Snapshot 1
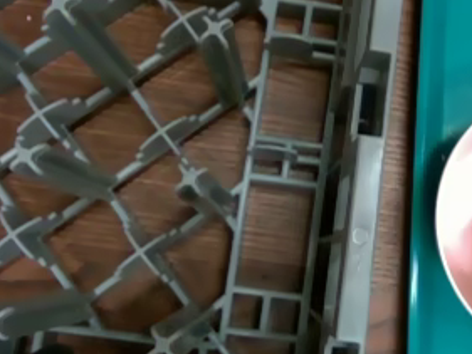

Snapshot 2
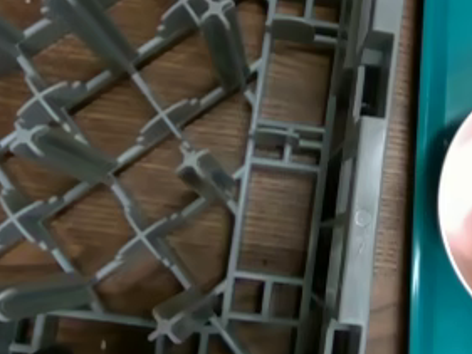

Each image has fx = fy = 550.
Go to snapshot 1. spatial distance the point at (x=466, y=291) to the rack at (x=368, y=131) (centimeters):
11.4
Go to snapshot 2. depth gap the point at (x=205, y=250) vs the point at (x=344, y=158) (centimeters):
8.9
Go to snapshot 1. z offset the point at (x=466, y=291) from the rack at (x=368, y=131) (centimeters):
6.2
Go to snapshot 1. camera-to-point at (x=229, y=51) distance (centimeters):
20.2
